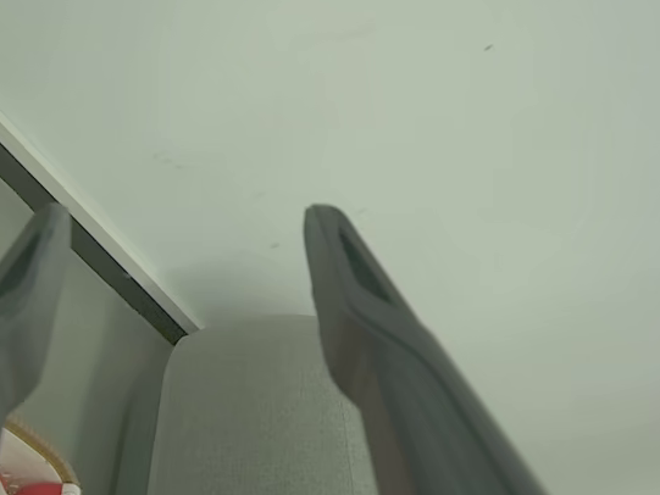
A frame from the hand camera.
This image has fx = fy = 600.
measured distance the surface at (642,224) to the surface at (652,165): 9.8 cm.
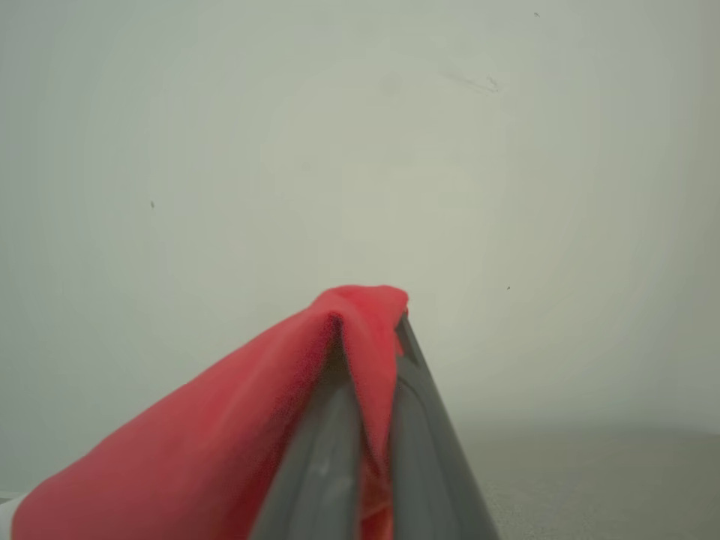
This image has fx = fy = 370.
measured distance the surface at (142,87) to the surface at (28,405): 51.4 cm.
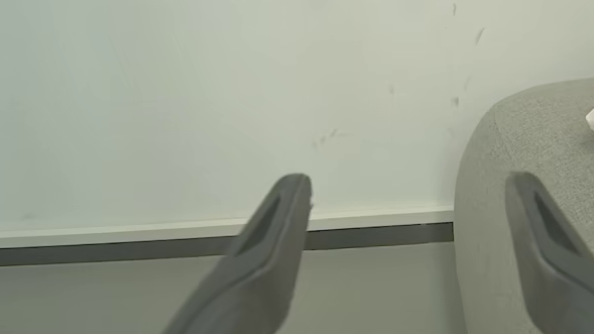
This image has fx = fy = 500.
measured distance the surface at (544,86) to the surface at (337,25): 27.9 cm.
